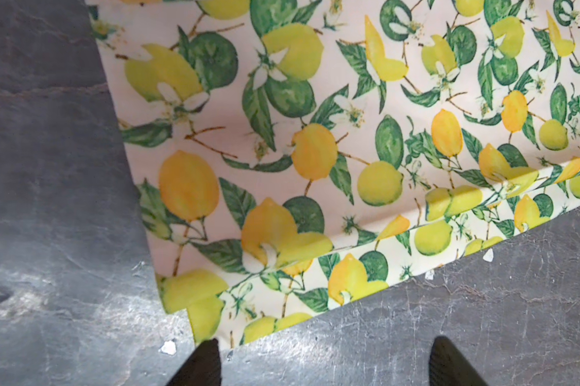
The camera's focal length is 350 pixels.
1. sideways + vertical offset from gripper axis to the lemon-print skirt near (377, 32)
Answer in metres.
right by 0.027 m, then up by 0.065 m
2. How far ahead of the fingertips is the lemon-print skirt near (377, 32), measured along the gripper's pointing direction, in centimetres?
roughly 10.7 cm
